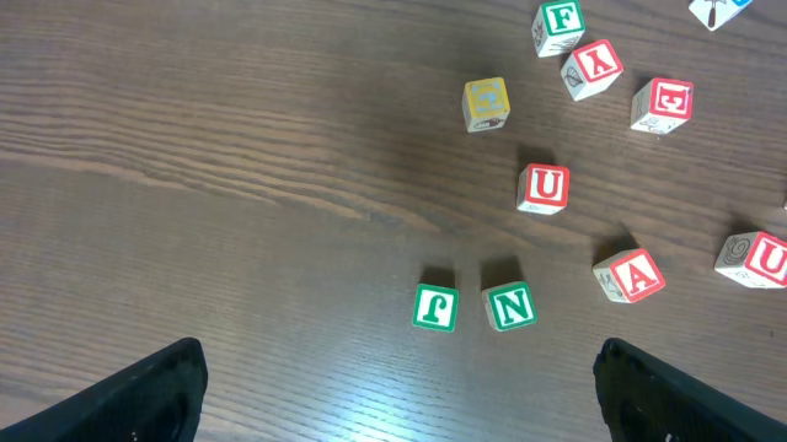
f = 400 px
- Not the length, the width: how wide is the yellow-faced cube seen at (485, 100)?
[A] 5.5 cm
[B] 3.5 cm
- [B] 3.5 cm
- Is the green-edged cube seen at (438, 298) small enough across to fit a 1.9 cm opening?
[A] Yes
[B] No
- [B] No
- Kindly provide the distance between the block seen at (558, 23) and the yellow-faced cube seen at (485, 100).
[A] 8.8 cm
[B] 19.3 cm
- [A] 8.8 cm
